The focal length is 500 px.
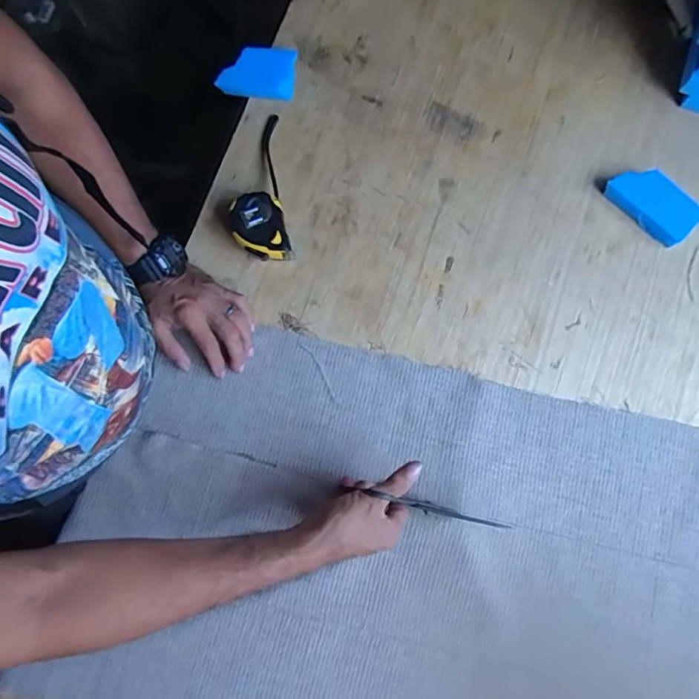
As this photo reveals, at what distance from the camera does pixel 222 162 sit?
670 millimetres

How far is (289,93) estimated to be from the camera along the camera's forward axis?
671mm

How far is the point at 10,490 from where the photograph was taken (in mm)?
409

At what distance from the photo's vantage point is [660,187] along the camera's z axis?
2.073 ft

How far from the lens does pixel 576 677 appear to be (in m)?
0.567

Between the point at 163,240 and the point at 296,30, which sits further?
the point at 296,30

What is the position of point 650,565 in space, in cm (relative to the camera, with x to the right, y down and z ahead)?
(35.1, 25.2, 58.7)

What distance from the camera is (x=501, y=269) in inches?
25.57

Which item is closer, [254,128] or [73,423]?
[73,423]

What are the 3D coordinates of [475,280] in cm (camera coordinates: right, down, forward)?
(16.1, -8.9, 64.6)

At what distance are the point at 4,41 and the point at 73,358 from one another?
24.7 centimetres

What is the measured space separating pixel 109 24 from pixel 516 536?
161.7cm

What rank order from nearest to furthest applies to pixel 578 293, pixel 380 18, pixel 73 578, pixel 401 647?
pixel 73 578 → pixel 401 647 → pixel 578 293 → pixel 380 18

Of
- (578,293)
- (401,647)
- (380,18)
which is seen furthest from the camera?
(380,18)

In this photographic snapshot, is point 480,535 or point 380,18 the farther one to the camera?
point 380,18

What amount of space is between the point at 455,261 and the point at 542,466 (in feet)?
0.902

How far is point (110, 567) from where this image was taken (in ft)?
1.293

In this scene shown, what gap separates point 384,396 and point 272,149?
355 millimetres

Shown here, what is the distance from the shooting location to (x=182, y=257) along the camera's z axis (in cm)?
60.3

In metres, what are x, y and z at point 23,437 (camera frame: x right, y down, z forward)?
(-0.229, 0.062, 0.354)

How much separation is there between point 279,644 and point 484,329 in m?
0.440

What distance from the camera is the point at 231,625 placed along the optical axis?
22.24 inches

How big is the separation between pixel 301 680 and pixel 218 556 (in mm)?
236
